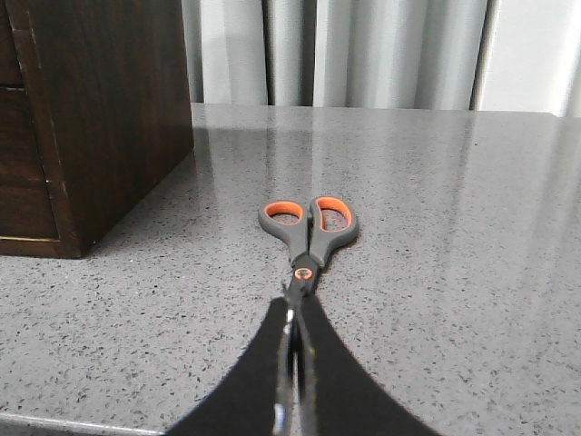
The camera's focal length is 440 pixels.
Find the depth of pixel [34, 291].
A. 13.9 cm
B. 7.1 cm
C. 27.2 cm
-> C. 27.2 cm
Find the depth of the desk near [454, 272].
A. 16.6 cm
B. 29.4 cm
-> B. 29.4 cm
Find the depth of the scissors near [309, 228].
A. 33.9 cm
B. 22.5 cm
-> A. 33.9 cm
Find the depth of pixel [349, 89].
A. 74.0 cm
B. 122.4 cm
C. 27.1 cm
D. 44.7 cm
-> A. 74.0 cm
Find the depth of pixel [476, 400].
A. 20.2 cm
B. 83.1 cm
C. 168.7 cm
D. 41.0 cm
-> A. 20.2 cm
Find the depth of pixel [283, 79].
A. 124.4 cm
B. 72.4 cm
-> B. 72.4 cm
